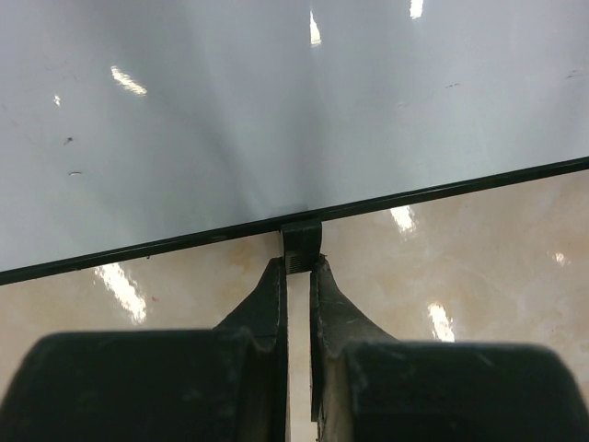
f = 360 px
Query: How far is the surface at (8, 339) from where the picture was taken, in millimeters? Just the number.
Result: 148
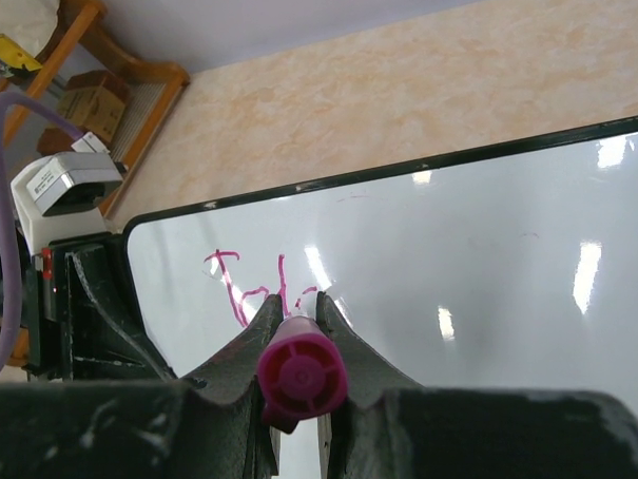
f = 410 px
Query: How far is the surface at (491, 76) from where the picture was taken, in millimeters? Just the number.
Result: 420
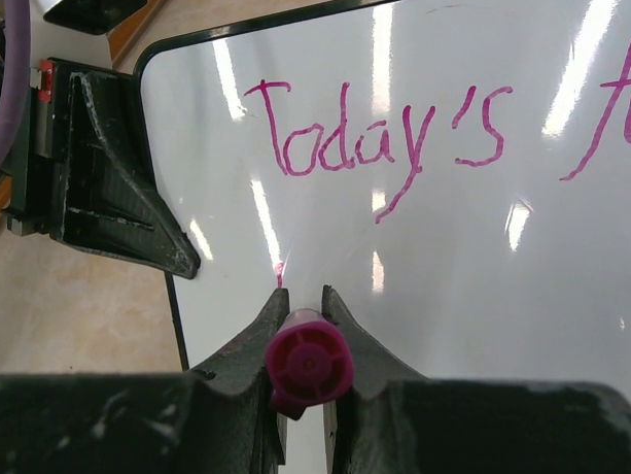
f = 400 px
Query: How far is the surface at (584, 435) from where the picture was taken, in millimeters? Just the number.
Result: 32
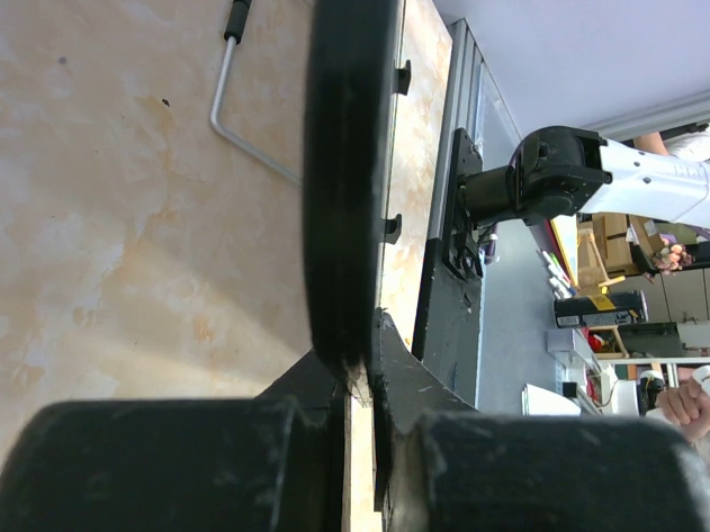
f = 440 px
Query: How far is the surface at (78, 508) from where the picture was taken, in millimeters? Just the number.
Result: 30
